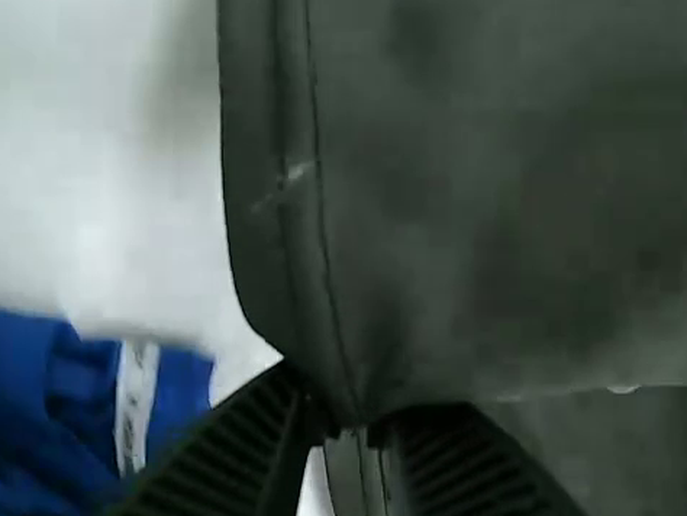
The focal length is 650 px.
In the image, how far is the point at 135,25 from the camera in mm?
181

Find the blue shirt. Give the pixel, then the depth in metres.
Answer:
(5, 418), 0.201 metres

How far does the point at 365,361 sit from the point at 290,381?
0.014m

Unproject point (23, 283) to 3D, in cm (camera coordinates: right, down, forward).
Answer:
(-9.8, 0.8, 20.8)

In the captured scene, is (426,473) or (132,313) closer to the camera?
(426,473)

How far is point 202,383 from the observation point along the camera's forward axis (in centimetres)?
20.4

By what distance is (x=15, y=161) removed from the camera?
0.195m

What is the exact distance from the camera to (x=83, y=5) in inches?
7.10

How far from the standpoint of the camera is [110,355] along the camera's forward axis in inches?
8.04

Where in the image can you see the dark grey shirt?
(526, 184)

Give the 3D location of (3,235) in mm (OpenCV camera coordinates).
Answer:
(-101, -7, 203)

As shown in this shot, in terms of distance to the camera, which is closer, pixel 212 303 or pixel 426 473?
pixel 426 473

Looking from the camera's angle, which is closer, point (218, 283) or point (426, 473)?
point (426, 473)

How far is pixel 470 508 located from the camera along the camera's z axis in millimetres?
87

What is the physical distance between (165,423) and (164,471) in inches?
4.53

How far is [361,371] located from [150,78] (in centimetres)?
11.1

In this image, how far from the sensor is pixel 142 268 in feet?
0.667

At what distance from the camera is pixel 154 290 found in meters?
0.205

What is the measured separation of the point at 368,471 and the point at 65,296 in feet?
0.362
